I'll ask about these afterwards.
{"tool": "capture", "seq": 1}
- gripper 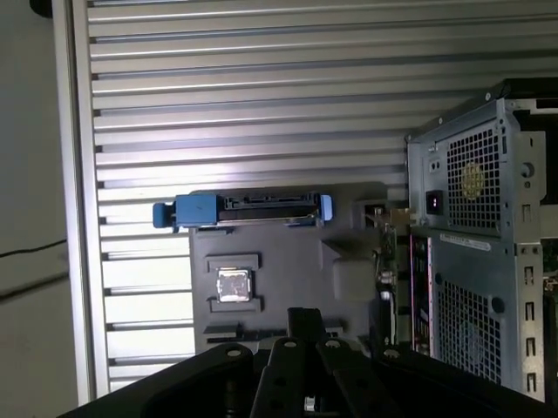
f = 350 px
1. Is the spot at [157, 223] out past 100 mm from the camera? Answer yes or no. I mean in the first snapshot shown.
yes
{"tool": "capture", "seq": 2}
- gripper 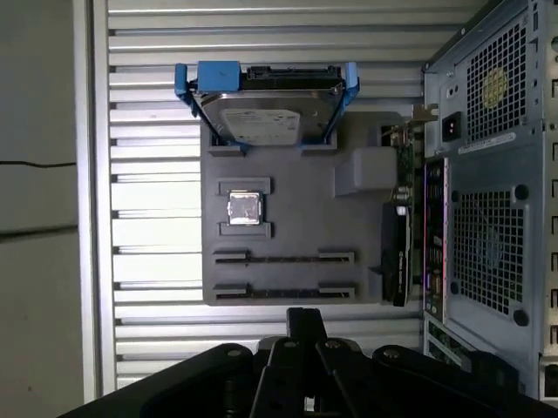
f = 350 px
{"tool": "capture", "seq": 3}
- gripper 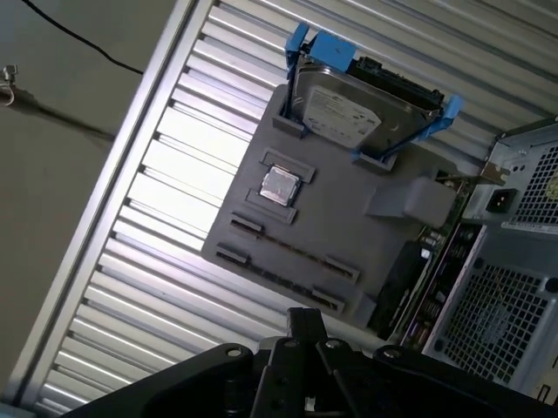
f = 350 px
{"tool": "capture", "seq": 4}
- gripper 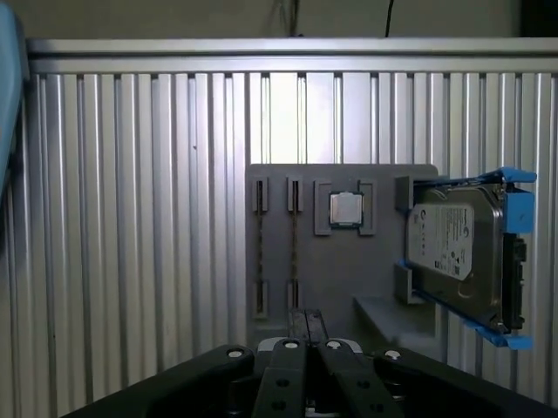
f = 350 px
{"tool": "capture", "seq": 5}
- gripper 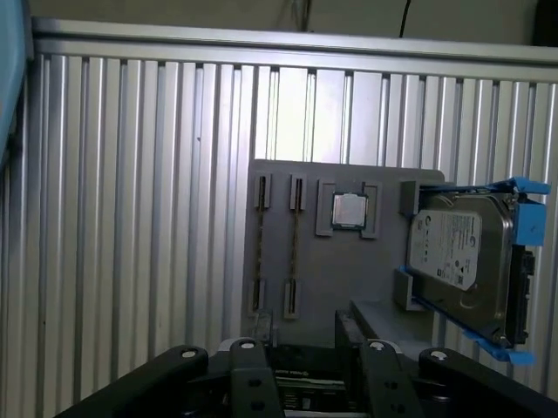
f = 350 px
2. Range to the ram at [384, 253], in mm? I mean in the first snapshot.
316 mm
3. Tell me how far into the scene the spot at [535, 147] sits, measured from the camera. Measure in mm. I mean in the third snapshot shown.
324 mm
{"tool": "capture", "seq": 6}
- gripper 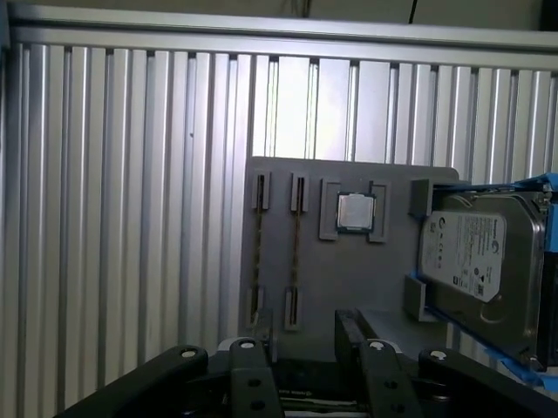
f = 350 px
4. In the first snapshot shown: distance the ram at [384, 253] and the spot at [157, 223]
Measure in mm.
202 mm
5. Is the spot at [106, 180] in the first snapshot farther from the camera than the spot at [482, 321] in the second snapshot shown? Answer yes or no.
yes
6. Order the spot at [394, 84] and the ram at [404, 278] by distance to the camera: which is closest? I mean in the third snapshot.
the spot at [394, 84]
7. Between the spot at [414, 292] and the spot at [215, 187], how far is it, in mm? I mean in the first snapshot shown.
241 mm
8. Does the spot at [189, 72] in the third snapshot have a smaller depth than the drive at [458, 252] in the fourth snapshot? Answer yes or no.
no
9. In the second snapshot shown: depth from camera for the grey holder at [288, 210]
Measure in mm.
367 mm
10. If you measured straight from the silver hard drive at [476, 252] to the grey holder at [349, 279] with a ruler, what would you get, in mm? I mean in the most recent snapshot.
123 mm
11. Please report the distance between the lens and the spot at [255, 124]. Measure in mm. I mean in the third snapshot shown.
373 mm
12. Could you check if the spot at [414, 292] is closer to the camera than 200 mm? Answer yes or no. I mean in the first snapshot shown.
no
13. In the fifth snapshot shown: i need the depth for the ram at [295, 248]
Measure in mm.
359 mm
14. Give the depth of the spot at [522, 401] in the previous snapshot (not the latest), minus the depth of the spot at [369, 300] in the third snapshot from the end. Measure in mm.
-284 mm
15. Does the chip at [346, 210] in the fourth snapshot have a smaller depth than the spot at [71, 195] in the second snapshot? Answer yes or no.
yes
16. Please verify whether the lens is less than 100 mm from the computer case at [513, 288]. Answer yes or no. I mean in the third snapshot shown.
no
